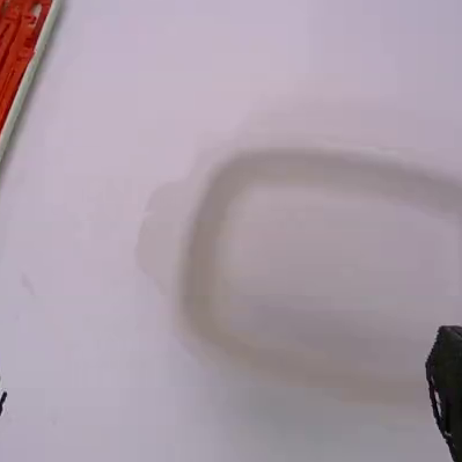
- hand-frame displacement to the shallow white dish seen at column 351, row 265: right: 85 mm, down: 94 mm, forward: 164 mm
